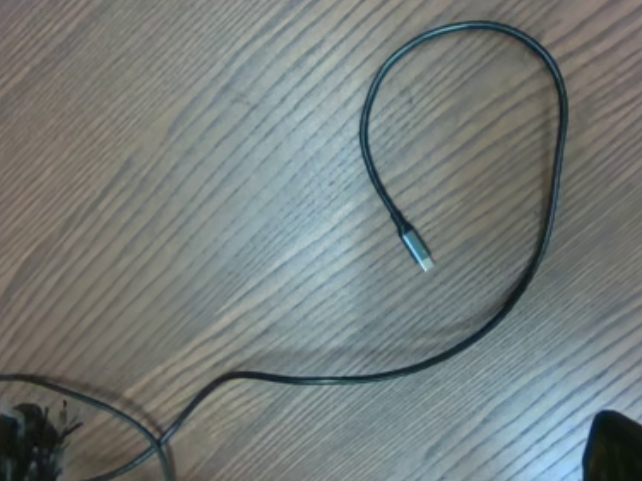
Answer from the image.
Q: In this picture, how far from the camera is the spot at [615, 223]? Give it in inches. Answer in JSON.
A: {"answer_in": 13.6}
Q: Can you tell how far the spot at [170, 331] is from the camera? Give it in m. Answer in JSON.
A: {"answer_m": 0.395}
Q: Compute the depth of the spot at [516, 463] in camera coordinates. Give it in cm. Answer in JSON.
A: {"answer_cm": 37.5}
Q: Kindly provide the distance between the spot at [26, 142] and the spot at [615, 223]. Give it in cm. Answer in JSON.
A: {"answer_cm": 39.8}
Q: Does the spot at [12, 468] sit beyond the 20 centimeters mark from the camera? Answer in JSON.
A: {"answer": false}
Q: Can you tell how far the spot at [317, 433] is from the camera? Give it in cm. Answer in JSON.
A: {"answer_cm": 39.1}
